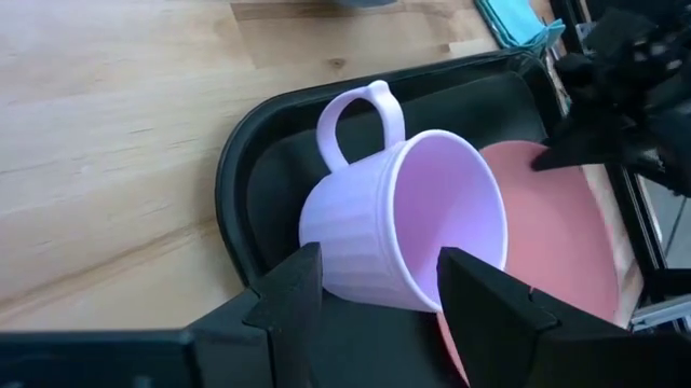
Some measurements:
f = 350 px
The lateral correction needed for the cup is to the right.
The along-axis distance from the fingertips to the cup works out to 0.10m.
